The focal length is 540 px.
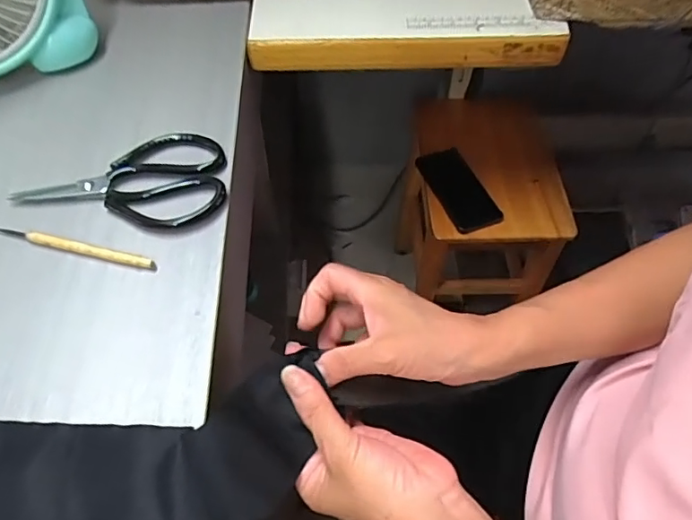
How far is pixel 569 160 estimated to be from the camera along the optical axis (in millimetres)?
1276

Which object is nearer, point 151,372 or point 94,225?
point 151,372

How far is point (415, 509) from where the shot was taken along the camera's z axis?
0.301m

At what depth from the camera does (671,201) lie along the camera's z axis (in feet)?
4.374

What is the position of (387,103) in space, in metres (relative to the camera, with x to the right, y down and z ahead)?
(0.097, -0.365, 1.275)

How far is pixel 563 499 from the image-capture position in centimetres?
38.0

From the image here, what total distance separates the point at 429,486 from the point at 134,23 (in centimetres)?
56.8

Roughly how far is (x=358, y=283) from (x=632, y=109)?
3.368 ft

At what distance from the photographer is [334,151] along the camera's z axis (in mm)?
1375

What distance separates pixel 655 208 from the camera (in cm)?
134.6

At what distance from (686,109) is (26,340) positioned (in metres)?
1.242

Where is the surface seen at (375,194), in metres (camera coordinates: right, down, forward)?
(0.074, -0.170, 1.402)

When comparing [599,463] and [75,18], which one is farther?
[75,18]

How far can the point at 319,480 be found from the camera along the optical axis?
0.333m

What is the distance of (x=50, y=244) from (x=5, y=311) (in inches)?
2.48

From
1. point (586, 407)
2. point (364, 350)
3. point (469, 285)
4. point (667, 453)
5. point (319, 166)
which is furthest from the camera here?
point (319, 166)

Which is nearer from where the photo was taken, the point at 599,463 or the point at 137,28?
the point at 599,463

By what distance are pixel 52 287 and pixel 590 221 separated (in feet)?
3.777

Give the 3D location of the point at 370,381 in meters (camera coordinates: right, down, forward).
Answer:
(0.016, 0.082, 0.365)

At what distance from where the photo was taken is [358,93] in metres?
1.230

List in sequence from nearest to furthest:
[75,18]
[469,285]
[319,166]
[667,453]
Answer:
[667,453] → [75,18] → [469,285] → [319,166]

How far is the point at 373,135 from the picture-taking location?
135.9cm

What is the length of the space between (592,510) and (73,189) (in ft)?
1.561
